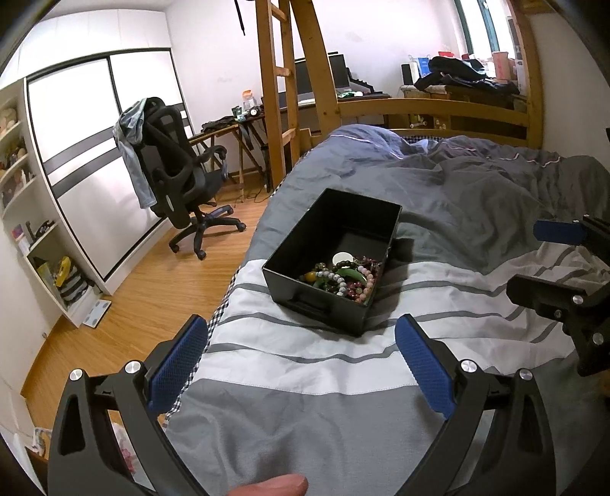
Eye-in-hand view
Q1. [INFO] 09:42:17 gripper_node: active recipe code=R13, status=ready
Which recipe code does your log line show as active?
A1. The active recipe code is R13.

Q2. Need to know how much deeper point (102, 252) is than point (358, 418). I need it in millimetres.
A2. about 1221 mm

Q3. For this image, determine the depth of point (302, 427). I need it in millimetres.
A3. about 137 mm

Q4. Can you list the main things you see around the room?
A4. Bed, striped bedding, black box, beaded jewelry, office chair, desk, monitor, wardrobe, shelves

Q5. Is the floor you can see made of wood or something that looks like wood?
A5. Yes, the floor has a wood look.

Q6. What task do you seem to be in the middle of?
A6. I seem to be picking up or sorting the beaded jewelry in an open box.

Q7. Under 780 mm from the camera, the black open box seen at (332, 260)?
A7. yes

